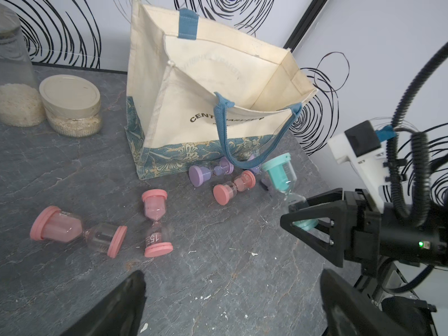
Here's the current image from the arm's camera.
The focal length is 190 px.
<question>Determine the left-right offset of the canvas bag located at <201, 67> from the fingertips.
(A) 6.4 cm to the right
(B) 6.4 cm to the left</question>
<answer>(B)</answer>
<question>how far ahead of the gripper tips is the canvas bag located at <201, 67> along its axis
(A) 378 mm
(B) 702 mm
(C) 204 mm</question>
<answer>(A)</answer>
